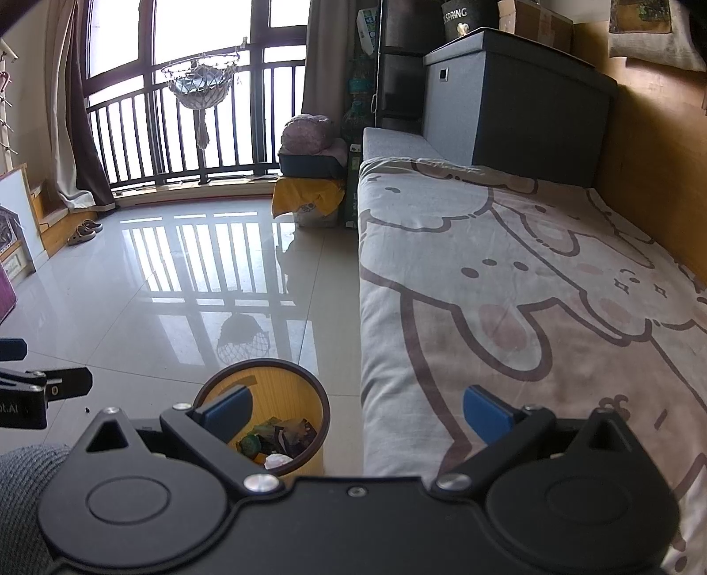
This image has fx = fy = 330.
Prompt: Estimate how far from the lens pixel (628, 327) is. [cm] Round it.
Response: 29

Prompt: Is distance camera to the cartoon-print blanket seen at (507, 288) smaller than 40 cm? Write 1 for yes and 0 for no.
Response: 1

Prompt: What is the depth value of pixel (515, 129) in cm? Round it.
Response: 60

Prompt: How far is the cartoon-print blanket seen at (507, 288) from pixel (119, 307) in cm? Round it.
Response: 144

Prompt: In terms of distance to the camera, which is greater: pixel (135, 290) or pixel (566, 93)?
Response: pixel (135, 290)

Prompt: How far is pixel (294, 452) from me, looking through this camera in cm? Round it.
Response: 60

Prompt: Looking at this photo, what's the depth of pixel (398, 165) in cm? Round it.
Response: 64

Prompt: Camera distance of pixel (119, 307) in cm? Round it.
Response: 113

